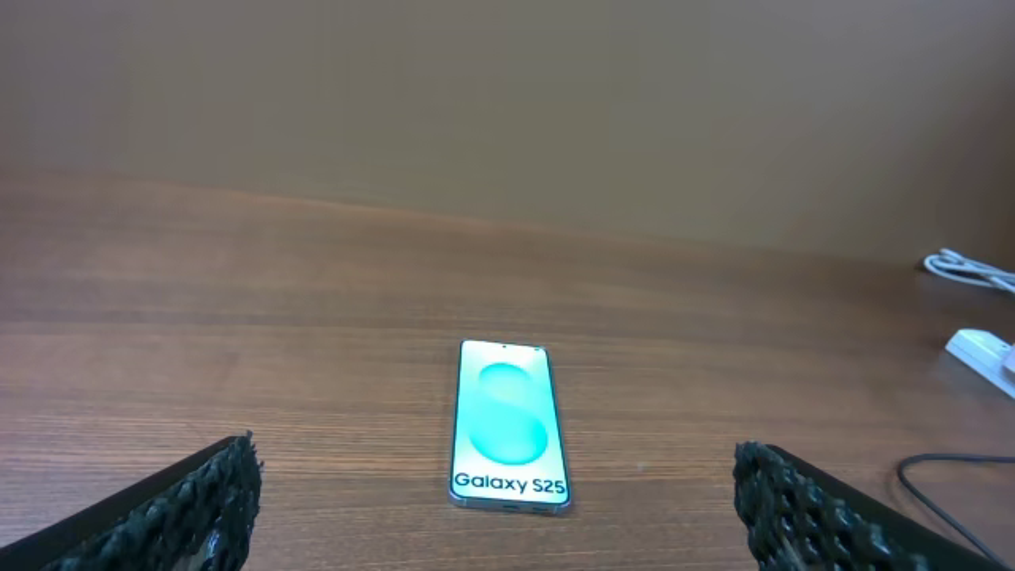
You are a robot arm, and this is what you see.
How about the phone, does it exceed 20 centimetres across?
Answer:
No.
